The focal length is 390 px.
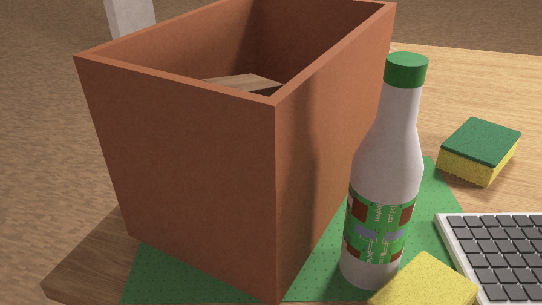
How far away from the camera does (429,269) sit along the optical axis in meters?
0.37

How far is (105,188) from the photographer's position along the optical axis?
5.047ft

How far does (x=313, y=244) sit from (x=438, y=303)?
0.14 metres

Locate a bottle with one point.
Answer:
[385, 178]

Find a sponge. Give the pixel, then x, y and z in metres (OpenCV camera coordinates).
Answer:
(478, 150), at (0.278, -0.002, 0.522)

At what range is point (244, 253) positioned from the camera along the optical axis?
0.36 m

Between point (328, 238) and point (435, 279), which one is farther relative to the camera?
point (328, 238)

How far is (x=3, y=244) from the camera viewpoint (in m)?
1.30

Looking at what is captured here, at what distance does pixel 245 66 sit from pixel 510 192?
0.40m

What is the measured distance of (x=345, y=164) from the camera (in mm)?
461

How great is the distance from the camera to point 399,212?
0.33 m

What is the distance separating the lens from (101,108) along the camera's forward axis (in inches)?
13.94

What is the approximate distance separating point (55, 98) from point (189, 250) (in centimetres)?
217.0

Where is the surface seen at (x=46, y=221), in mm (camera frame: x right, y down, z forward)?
(-803, 245, 1391)

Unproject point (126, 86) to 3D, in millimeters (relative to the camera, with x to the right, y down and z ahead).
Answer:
(-118, -54, 320)

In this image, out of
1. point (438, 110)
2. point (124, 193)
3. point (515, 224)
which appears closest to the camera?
point (124, 193)

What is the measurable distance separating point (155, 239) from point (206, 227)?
0.10 m

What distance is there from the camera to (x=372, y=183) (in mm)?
320

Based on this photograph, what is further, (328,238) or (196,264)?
(328,238)
